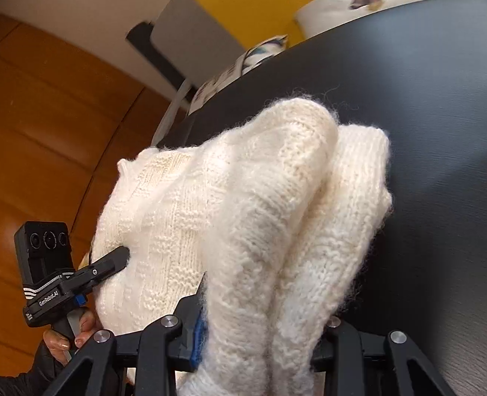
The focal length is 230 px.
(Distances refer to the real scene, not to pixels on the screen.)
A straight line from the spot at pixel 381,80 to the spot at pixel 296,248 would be 19.8 cm long.
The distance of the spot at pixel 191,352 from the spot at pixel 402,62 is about 27.8 cm.
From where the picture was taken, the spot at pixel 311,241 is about 8.3 cm away.
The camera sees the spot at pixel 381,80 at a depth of 17.2 cm.
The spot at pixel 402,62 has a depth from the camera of 15.9 cm.
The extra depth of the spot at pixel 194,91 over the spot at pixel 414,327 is 103.1 cm.
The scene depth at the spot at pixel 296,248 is 8.4 cm.
